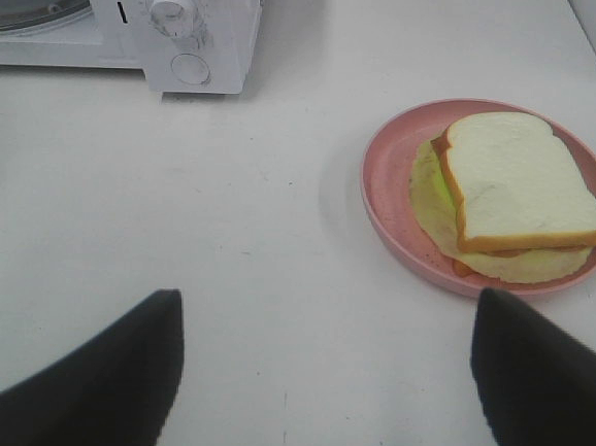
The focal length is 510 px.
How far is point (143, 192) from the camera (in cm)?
45.6
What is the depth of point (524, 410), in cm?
9.6
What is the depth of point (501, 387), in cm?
10.6
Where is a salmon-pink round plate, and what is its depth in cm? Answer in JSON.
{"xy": [390, 152], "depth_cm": 47.2}
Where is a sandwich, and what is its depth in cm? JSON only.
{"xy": [502, 201], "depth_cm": 38.7}
